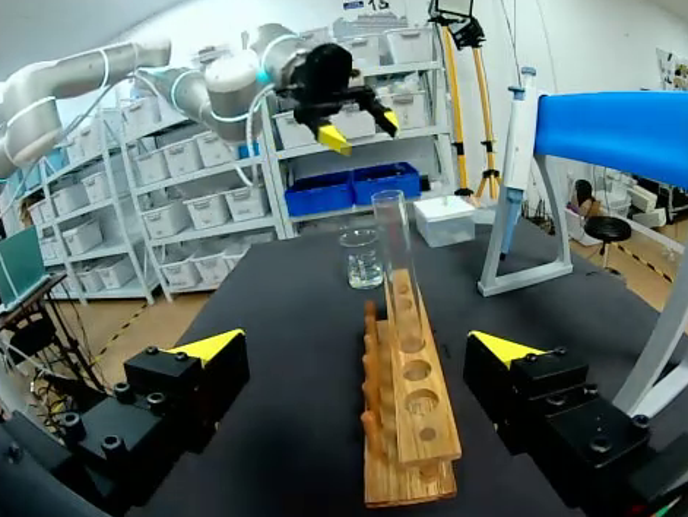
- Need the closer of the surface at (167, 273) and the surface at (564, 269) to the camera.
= surface at (564, 269)
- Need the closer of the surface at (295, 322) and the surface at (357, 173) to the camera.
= surface at (295, 322)
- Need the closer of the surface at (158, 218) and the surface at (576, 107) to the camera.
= surface at (576, 107)
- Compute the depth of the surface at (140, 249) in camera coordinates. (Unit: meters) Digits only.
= 2.42
